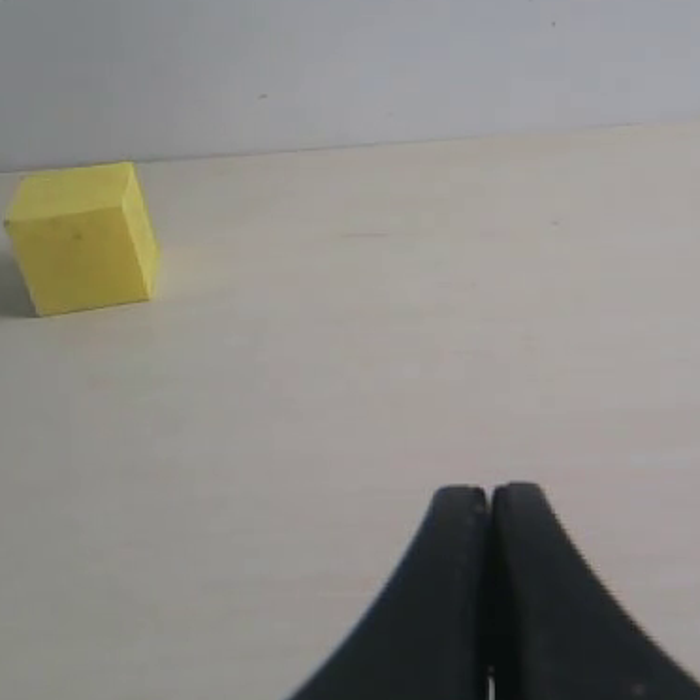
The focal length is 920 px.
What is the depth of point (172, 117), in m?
0.650
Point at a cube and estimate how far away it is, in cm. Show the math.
Location: (79, 230)
Edge pixels: (71, 170), (92, 307)
Size in pixels = sqrt((92 - 71)^2 + (307 - 170)^2) = 139 px
Actual size ≈ 7.8 cm
Depth = focal length * actual size / size in pixels = 920 * 7.8 / 139 = 51.6 cm
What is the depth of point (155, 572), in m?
0.336
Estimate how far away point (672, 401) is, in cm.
40.2
